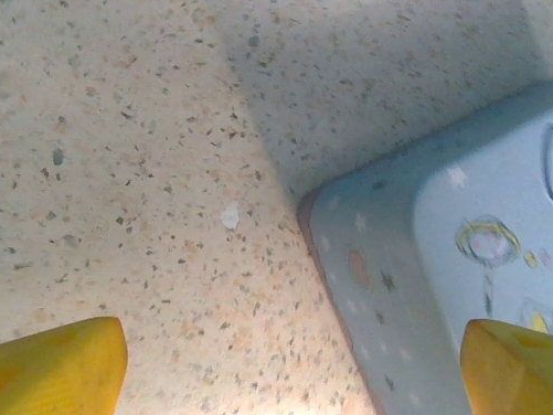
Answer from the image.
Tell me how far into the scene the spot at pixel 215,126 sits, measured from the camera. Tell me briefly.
The spot at pixel 215,126 sits 0.164 metres from the camera.
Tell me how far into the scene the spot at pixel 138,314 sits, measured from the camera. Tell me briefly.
The spot at pixel 138,314 sits 0.154 metres from the camera.
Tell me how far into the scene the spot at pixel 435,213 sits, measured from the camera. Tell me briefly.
The spot at pixel 435,213 sits 0.108 metres from the camera.
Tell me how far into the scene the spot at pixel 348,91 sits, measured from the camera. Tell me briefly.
The spot at pixel 348,91 sits 0.185 metres from the camera.
